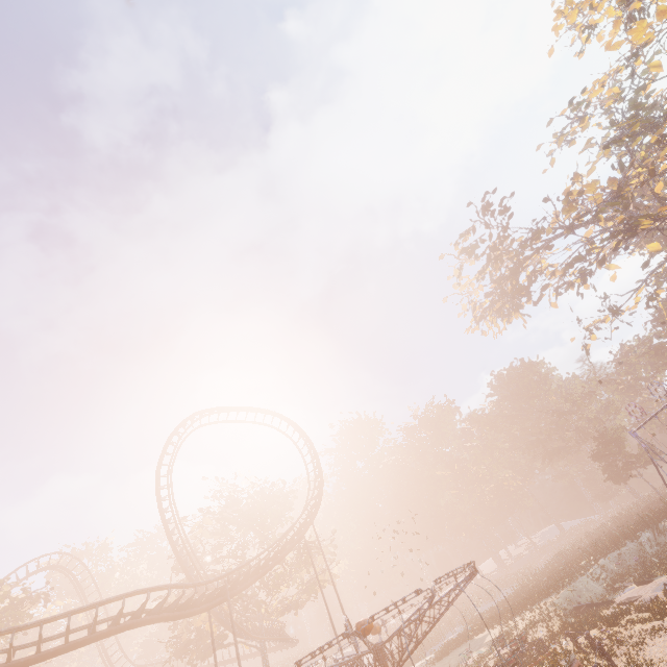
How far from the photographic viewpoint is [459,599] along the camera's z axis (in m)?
51.5

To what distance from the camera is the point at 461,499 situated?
6425 cm

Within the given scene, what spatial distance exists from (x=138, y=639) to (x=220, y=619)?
63.3 m

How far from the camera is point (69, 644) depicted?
14.0 m

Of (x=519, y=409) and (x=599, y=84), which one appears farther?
(x=519, y=409)

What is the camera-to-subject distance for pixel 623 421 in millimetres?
55500

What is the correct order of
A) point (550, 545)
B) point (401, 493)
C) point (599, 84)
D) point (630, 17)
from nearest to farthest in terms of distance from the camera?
point (599, 84) < point (630, 17) < point (401, 493) < point (550, 545)

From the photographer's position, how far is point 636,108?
79.9 feet

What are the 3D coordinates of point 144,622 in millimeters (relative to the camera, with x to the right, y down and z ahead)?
(-9000, 13760, 15867)

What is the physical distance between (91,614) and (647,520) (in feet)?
195

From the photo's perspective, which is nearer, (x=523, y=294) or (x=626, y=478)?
(x=523, y=294)

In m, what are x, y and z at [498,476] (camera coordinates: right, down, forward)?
(36.81, 31.93, 74.31)

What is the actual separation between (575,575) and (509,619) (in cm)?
574

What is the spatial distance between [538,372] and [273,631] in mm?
55243

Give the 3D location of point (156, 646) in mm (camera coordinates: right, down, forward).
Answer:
(-27395, 48567, 51719)

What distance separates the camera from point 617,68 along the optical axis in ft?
82.9

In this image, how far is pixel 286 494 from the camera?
121 ft

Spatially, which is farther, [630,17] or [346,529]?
[346,529]

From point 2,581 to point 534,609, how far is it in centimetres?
4000

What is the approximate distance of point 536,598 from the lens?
23.7 metres

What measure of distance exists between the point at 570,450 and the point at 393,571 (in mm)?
39569

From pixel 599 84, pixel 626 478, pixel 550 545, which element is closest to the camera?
pixel 599 84

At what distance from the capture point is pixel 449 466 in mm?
68562
